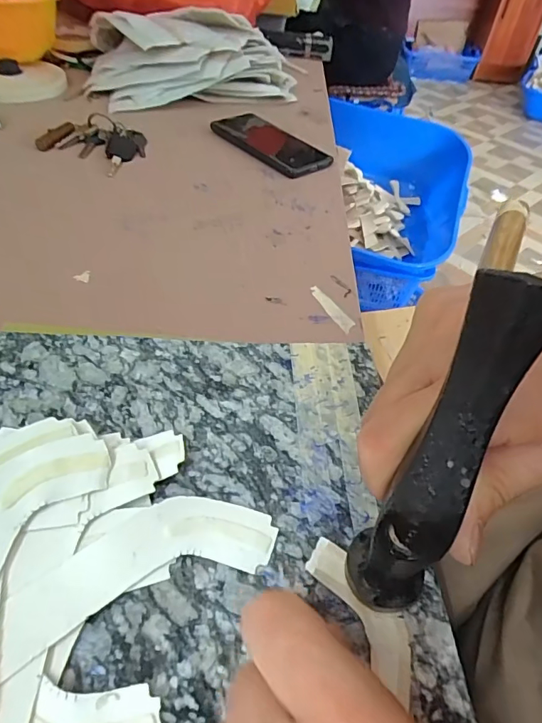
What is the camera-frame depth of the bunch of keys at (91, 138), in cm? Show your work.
Opposite edges: (35, 145), (147, 140)
True size across the line of sight ≈ 13.6 cm
Size in pixels = sqrt((147 - 35)^2 + (145 - 140)^2) = 112 px
Focal length ≈ 470 px
Depth = focal length * true size / size in pixels = 470 * 13.6 / 112 = 57.1 cm
